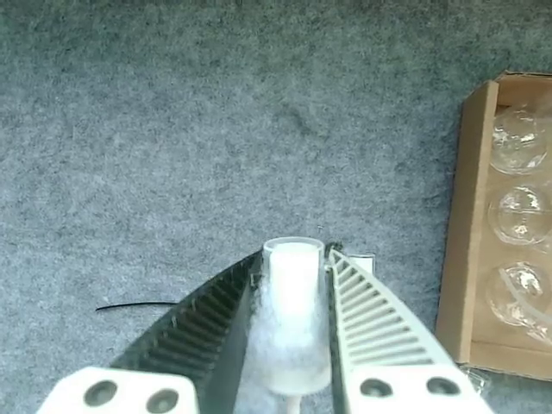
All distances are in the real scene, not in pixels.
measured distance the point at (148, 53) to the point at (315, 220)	156 millimetres
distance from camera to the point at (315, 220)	252 millimetres
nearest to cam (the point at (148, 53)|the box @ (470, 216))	the box @ (470, 216)
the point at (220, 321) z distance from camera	106 millimetres
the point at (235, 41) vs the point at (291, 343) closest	the point at (291, 343)
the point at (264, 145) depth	255 millimetres
